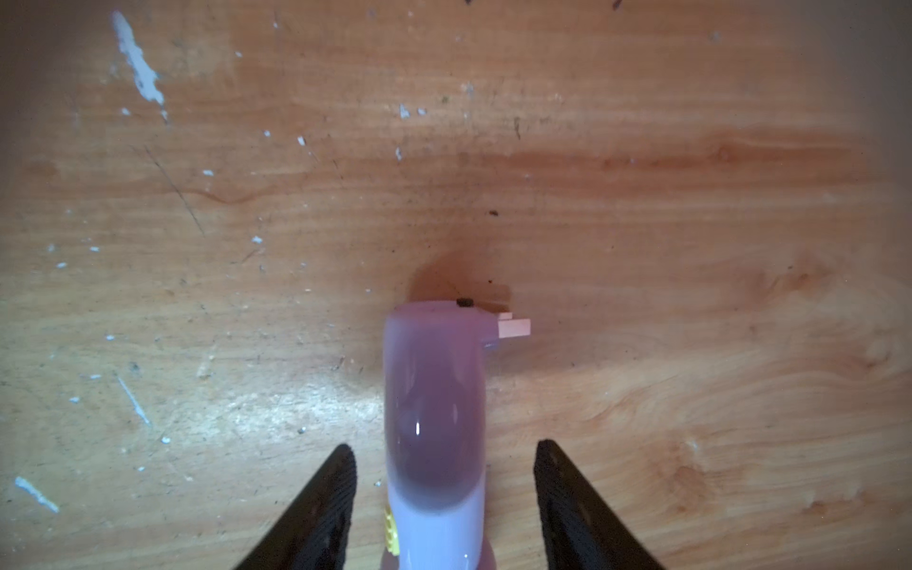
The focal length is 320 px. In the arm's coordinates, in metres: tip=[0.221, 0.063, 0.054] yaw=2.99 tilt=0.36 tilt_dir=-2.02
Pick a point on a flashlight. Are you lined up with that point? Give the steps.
Flashlight: at (433, 395)
Going straight down, the gripper lands at: (446, 445)
Error right in the image: about -0.004 m
Error up in the image: about 0.015 m
Image right, in the arm's axes = (cos(yaw), sin(yaw)) = (cos(2.99), sin(2.99)) = (-0.989, 0.151)
Image up, in the arm's axes = (-sin(yaw), cos(yaw)) = (-0.151, -0.989)
Move = error right * image right + error up * image up = -0.004 * (-0.989, 0.151) + 0.015 * (-0.151, -0.989) = (0.002, -0.015) m
Goal = tip + move = (0.221, 0.063) + (0.002, -0.015) = (0.223, 0.048) m
Length of the move = sqrt(0.002^2 + (-0.015)^2) = 0.015 m
Lined up (within 0.02 m)? 0.015 < 0.02, so yes
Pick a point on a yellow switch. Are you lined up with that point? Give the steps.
Yellow switch: at (390, 528)
Going straight down, the gripper lands at: (446, 445)
Error right in the image: about -0.018 m
Error up in the image: about -0.033 m
Image right, in the arm's axes = (cos(yaw), sin(yaw)) = (cos(2.99), sin(2.99)) = (-0.989, 0.151)
Image up, in the arm's axes = (-sin(yaw), cos(yaw)) = (-0.151, -0.989)
Move = error right * image right + error up * image up = -0.018 * (-0.989, 0.151) + (-0.033) * (-0.151, -0.989) = (0.023, 0.030) m
Goal = tip + move = (0.221, 0.063) + (0.023, 0.030) = (0.244, 0.093) m
Length of the move = sqrt(0.023^2 + 0.030^2) = 0.038 m
Lined up (within 0.02 m)? 0.038 >= 0.02, so no
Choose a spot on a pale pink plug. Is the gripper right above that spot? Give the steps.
Pale pink plug: at (514, 326)
Going straight down, the gripper lands at: (446, 445)
Error right in the image: about 0.031 m
Error up in the image: about 0.027 m
Image right, in the arm's axes = (cos(yaw), sin(yaw)) = (cos(2.99), sin(2.99)) = (-0.989, 0.151)
Image up, in the arm's axes = (-sin(yaw), cos(yaw)) = (-0.151, -0.989)
Move = error right * image right + error up * image up = 0.031 * (-0.989, 0.151) + 0.027 * (-0.151, -0.989) = (-0.035, -0.022) m
Goal = tip + move = (0.221, 0.063) + (-0.035, -0.022) = (0.186, 0.041) m
Length of the move = sqrt((-0.035)^2 + (-0.022)^2) = 0.041 m
Lined up (within 0.02 m)? 0.041 >= 0.02, so no
